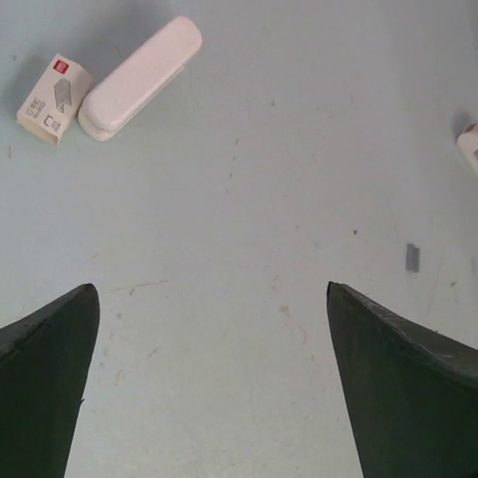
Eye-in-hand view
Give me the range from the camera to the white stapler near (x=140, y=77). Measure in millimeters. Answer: Around 293 millimeters.
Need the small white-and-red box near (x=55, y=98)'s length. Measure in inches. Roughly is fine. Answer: Around 2 inches.
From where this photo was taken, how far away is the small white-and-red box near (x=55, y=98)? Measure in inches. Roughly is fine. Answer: Around 11 inches.
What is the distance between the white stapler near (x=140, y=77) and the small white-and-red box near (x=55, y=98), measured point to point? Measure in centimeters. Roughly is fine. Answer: Around 6 centimeters.
